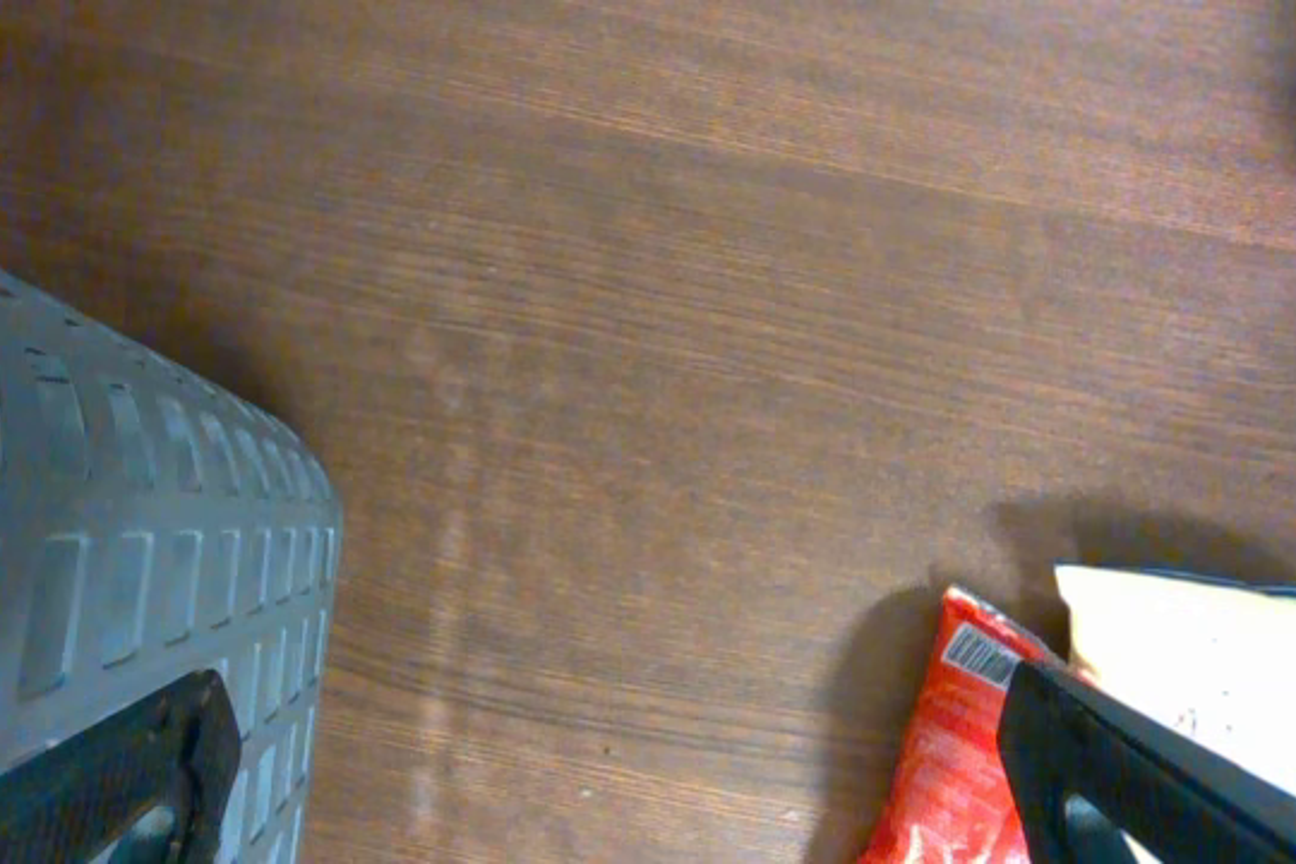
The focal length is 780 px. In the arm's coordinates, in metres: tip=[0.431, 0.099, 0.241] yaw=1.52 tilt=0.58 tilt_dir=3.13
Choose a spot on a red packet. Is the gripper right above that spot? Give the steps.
Red packet: pixel (949, 824)
Going straight down, the gripper lands at: (635, 580)
Offset right in the picture ~ 0.124 m
Offset up in the picture ~ -0.091 m
Picture right, in the arm's axes = (cos(yaw), sin(yaw)) = (cos(1.52), sin(1.52)) = (0.051, 0.999)
Picture up, in the arm's axes = (-sin(yaw), cos(yaw)) = (-0.999, 0.051)
Move = offset right * picture right + offset up * picture up = 0.124 * (0.051, 0.999) + (-0.091) * (-0.999, 0.051) = (0.097, 0.119) m
Goal = tip + move = (0.431, 0.099) + (0.097, 0.119) = (0.528, 0.218) m
Length of the move = sqrt(0.097**2 + 0.119**2) = 0.154 m
Lined up (within 0.02 m)? 0.154 >= 0.02, so no
